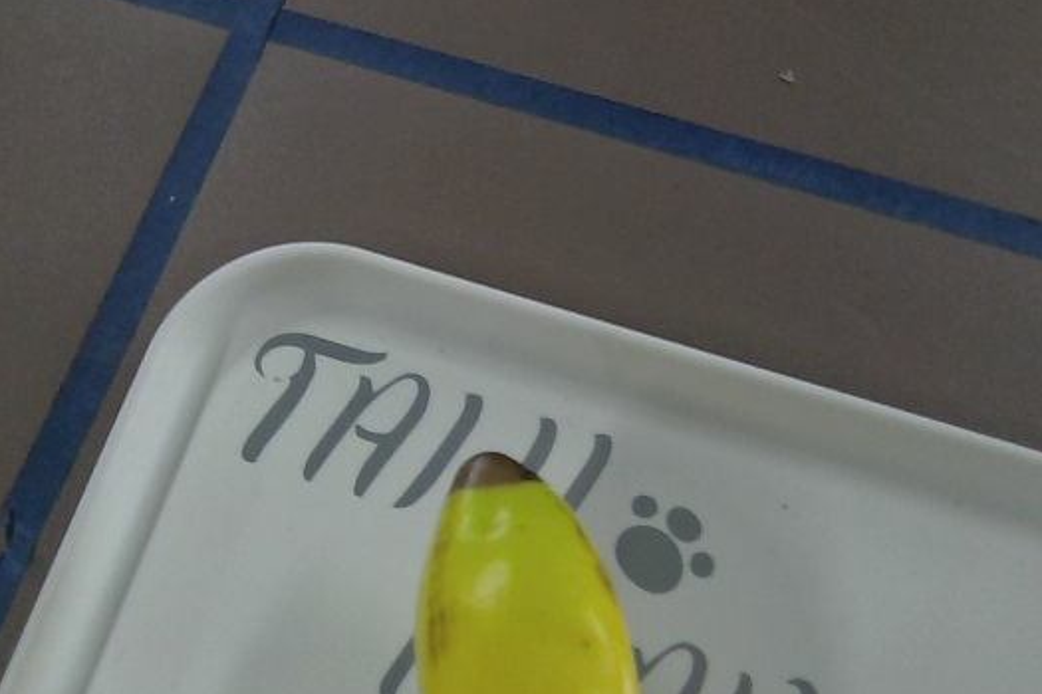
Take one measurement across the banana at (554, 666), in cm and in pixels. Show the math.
Physical size ~ 3.3 cm
Edges: (421, 680), (631, 658)
Size in the image = sqrt((631 - 421)**2 + (680 - 658)**2) = 211 px
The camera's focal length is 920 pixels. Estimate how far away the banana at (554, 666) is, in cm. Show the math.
Distance = focal length * physical size / size in the image = 920 * 3.3 / 211 = 14.4 cm
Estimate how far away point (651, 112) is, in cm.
21.9
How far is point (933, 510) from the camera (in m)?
0.188
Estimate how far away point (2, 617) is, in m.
0.187
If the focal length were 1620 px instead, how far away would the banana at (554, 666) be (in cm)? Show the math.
Distance = focal length * physical size / size in the image = 1620 * 3.3 / 211 = 25.3 cm
